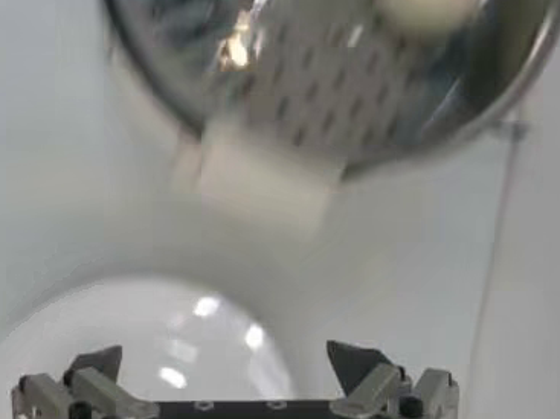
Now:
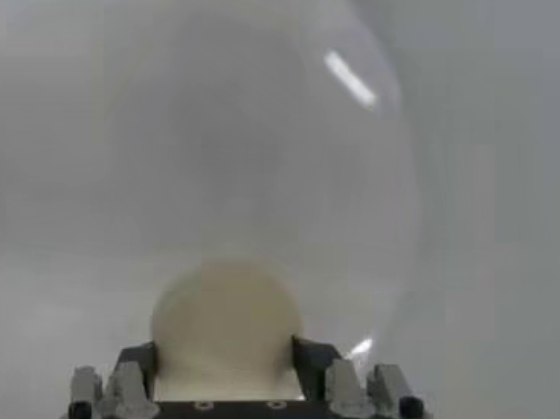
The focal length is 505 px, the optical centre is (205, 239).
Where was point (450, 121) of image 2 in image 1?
hidden
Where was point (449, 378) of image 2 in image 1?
out of view
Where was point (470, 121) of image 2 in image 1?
hidden
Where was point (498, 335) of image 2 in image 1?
out of view
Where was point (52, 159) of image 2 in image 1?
hidden
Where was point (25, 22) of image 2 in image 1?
[82, 338]
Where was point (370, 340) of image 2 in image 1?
out of view
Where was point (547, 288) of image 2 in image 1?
out of view
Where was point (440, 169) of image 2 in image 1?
out of view
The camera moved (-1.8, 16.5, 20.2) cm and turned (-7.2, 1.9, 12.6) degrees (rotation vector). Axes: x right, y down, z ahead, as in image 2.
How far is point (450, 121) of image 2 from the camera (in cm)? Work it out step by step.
In image 1: hidden, so can't triangulate
Depth by eye ≈ 33.9 cm
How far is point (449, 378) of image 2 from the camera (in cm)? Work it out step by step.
In image 1: out of view, so can't triangulate
Depth by eye ≈ 35.5 cm
